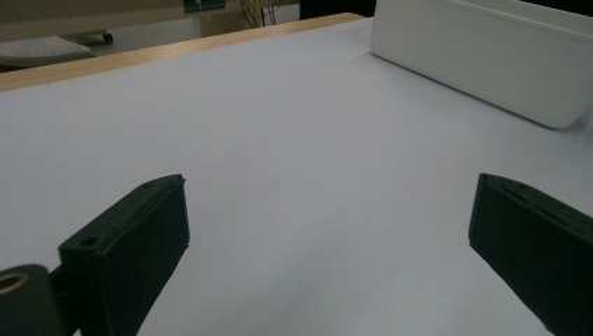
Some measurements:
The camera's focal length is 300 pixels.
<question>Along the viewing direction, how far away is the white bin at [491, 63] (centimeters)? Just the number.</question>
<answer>33.7</answer>
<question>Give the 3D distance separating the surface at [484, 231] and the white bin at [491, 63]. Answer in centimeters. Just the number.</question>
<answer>32.8</answer>
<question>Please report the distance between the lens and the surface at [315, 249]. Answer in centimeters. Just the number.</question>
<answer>19.0</answer>
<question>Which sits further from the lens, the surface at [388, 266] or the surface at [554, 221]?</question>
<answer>surface at [388, 266]</answer>
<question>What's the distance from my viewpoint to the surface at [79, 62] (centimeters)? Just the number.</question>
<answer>39.1</answer>
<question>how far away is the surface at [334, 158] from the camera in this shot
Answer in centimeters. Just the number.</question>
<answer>25.9</answer>
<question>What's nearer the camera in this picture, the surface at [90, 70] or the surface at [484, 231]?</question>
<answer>surface at [484, 231]</answer>
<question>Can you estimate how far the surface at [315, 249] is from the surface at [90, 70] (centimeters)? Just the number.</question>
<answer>36.7</answer>
